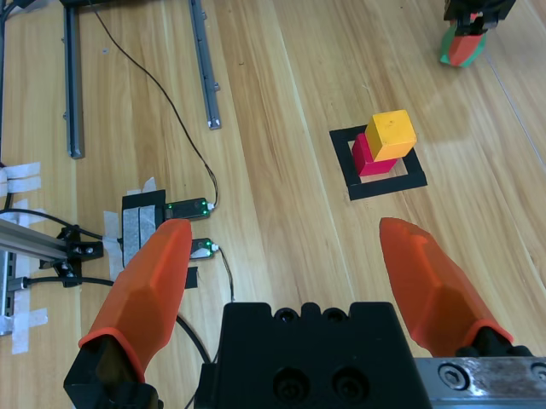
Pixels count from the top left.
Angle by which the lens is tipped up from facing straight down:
19 degrees
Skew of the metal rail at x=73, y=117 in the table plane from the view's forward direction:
9 degrees
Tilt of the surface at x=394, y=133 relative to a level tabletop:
3 degrees
